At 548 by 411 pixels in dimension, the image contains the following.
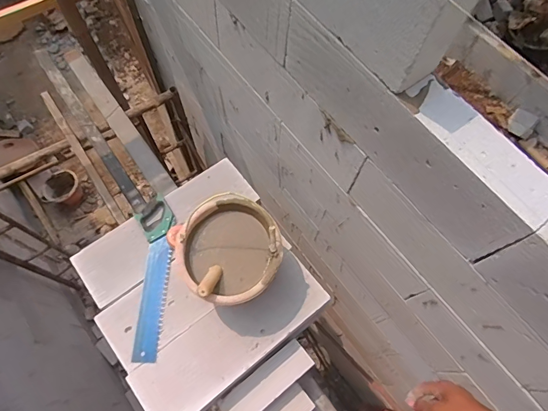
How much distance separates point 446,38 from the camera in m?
0.565

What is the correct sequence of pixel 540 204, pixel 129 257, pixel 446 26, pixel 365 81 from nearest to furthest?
pixel 446 26 < pixel 540 204 < pixel 365 81 < pixel 129 257

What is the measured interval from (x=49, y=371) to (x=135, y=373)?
4.520 feet

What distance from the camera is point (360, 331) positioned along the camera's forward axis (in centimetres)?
184.8

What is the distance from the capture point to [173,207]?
135.4 centimetres

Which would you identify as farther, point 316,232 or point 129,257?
point 316,232

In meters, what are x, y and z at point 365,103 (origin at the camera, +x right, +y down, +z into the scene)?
(0.183, -0.204, 0.787)

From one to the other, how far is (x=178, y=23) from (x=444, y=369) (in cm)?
149.2

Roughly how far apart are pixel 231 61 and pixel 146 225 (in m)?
0.600

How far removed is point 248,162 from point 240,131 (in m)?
0.211

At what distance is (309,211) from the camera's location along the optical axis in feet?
4.788

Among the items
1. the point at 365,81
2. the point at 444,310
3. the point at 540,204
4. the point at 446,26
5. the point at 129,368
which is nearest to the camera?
the point at 446,26

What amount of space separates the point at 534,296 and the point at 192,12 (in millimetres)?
1232

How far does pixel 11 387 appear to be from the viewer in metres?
1.728

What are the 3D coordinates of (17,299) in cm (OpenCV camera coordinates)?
(-149.7, 54.7, 228.9)

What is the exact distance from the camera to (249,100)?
1.311 m

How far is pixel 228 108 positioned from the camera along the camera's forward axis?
1.567 m

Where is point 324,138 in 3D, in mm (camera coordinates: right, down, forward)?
(130, -172, 1010)

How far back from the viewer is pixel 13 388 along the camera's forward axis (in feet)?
5.687

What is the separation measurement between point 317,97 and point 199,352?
807 mm

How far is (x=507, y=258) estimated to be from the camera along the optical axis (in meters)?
0.705

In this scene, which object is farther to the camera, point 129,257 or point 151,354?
point 129,257

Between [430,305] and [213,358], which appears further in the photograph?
[213,358]
